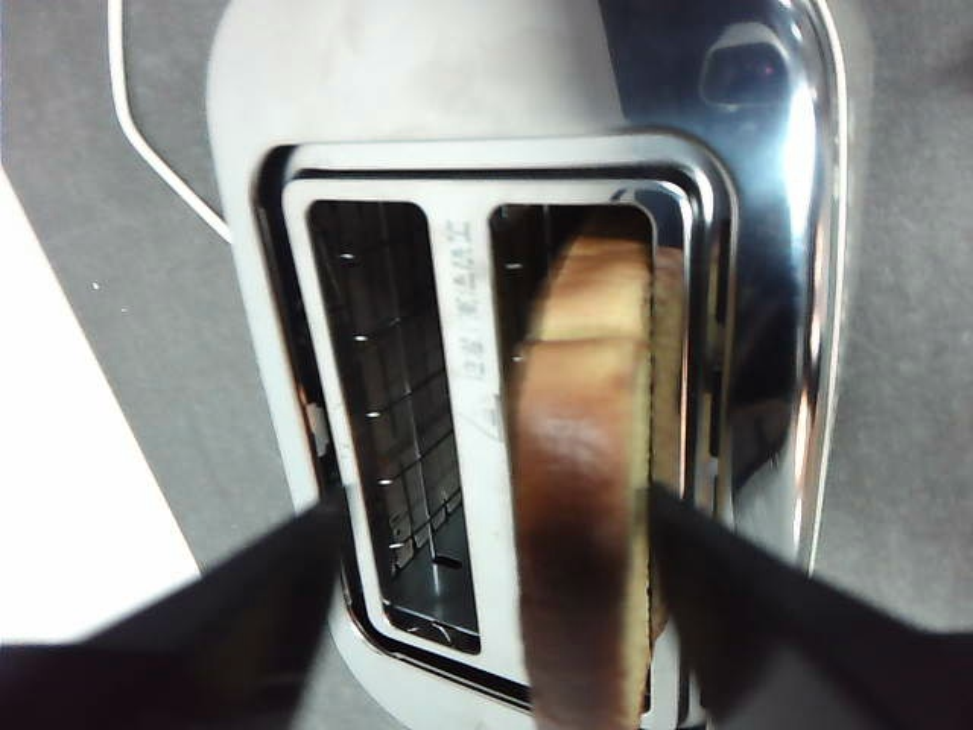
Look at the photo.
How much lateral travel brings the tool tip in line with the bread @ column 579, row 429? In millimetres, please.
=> right 11
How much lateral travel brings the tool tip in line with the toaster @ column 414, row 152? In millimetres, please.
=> left 20
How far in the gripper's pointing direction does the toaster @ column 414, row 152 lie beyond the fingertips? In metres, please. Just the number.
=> 0.055
